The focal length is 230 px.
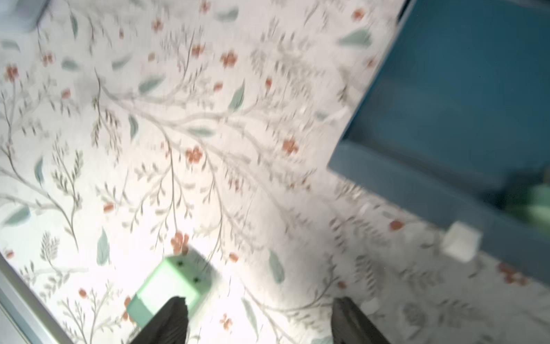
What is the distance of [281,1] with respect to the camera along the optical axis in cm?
24.2

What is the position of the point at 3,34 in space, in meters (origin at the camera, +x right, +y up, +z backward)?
(-0.328, 0.154, -0.269)

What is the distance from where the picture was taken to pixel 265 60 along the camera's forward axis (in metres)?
0.23

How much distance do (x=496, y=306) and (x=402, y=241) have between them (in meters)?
0.07

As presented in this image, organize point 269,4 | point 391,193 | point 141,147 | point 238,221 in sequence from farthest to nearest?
point 269,4 > point 141,147 > point 238,221 > point 391,193

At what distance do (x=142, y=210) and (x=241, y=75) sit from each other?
5.92 inches

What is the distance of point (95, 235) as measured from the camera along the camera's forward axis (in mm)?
205

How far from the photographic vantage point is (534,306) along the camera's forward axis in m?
0.17

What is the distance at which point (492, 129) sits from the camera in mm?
194

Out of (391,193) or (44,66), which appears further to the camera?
(44,66)

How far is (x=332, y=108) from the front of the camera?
0.21 meters

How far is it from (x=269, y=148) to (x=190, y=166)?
7.4 centimetres

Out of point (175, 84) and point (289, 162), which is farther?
point (175, 84)

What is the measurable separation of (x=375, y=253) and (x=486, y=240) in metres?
0.07

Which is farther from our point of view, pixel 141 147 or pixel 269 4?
pixel 269 4

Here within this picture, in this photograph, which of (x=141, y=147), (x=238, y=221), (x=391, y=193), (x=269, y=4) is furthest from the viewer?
(x=269, y=4)

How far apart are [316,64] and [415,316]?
0.21m

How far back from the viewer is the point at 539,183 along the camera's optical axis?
182mm

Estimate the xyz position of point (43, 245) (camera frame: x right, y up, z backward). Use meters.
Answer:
(-0.218, -0.064, -0.207)

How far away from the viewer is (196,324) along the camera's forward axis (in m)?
0.18

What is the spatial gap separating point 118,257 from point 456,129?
0.30 meters

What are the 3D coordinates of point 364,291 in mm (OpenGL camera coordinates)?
(67, -85, -177)

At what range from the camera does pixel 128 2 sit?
0.856 feet
